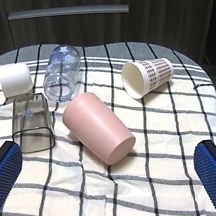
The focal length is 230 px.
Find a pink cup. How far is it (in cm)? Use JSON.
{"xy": [99, 128], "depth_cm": 33.1}
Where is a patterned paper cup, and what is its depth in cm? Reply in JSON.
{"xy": [147, 77], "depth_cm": 42.6}
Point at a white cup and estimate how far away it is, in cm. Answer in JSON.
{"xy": [15, 80], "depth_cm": 44.3}
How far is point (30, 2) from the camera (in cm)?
100.4
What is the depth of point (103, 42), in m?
1.143
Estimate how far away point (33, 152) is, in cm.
36.2
